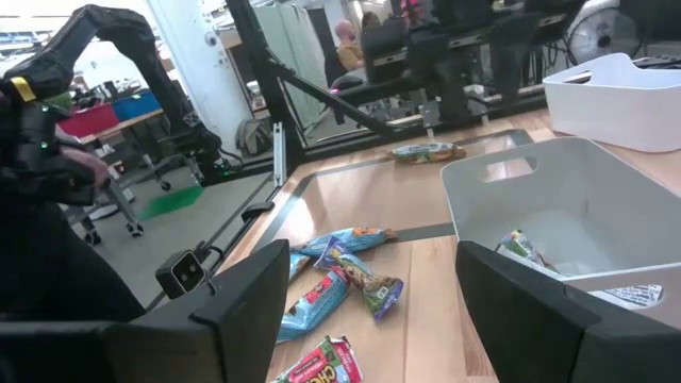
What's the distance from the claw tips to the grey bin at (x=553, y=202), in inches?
~13.2 inches
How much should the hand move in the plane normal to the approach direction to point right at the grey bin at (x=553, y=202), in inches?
8.5 inches to the right / 3.2 inches down
